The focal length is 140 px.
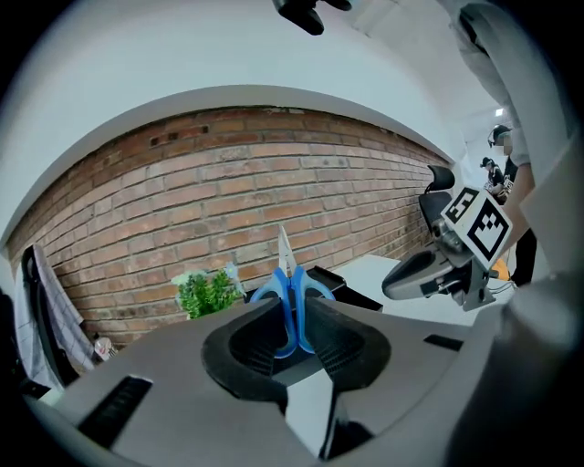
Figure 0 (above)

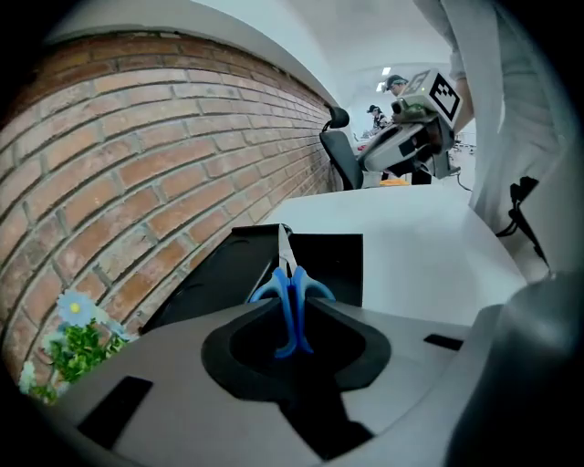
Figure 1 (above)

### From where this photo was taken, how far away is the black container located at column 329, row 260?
22.4 centimetres

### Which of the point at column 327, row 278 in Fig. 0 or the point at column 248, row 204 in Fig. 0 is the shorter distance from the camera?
The point at column 327, row 278 in Fig. 0

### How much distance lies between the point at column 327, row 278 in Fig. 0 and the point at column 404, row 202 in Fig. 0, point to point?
83.7 centimetres

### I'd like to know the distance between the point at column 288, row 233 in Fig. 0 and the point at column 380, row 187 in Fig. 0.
58.9 centimetres

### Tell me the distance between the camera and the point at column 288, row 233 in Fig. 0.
49.8 centimetres

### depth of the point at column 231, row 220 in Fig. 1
36.8 centimetres

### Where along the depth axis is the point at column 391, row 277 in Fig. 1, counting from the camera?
17.6 centimetres

